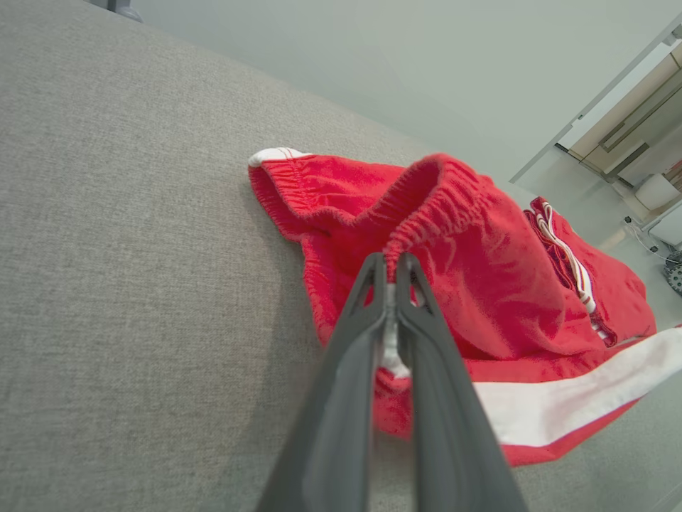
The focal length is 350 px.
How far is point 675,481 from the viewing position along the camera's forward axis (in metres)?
0.315

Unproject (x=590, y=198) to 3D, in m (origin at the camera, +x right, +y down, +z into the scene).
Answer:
(1.967, -0.453, 2.511)

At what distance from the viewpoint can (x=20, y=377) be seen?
12.5 centimetres

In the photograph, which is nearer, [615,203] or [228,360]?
[228,360]

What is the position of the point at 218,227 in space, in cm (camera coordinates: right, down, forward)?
(-6.5, -1.5, 19.3)

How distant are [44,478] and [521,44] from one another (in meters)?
0.836

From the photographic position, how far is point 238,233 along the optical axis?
19.6cm

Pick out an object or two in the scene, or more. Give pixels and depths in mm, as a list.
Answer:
- garment [513, 284]: 166 mm

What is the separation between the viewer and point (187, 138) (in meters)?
0.223

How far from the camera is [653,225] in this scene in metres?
2.437

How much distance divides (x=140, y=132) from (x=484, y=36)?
25.89 inches

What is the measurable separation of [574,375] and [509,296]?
7.8cm

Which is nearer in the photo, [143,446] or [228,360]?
[143,446]

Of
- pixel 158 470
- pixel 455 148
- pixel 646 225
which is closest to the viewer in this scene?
pixel 158 470

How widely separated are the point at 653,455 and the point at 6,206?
1.715 ft

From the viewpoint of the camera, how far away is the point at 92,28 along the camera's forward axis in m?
0.257

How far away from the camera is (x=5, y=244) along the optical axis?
0.470ft

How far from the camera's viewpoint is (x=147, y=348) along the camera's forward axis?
147mm
